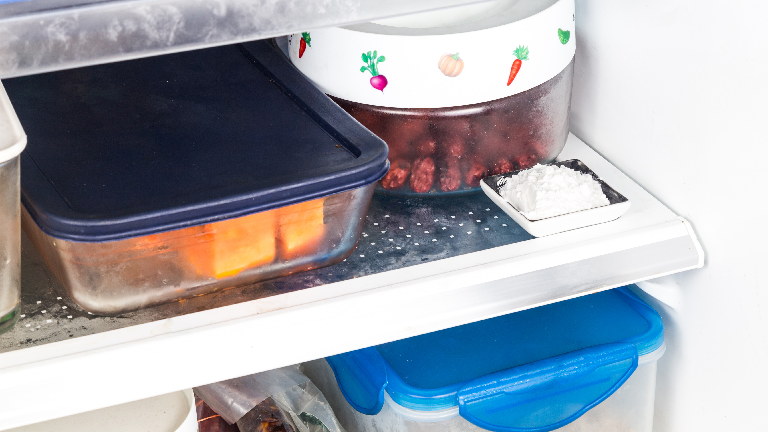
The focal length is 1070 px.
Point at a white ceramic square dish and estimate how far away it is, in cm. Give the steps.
Pixel: (564, 218)
Edges: (483, 191), (627, 208)
Apparent span = √((627 - 483)² + (208 - 191)²) = 145 px
True span ≈ 7.7 cm
Depth = focal length · true span / apparent span = 1070 · 7.7 / 145 = 56.8 cm
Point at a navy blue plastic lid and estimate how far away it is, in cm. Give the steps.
Pixel: (181, 142)
Edges: (21, 154), (375, 136)
Apparent span = √((375 - 21)² + (154 - 136)²) = 354 px
True span ≈ 17.3 cm
Depth = focal length · true span / apparent span = 1070 · 17.3 / 354 = 52.3 cm
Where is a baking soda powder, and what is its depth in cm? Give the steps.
Pixel: (551, 192)
Edges: (499, 190), (604, 194)
Apparent span = √((604 - 499)² + (194 - 190)²) = 105 px
True span ≈ 5.7 cm
Depth = focal length · true span / apparent span = 1070 · 5.7 / 105 = 58.1 cm
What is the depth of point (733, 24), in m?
0.521
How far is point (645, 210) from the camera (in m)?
0.583
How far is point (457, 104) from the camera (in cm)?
55.5
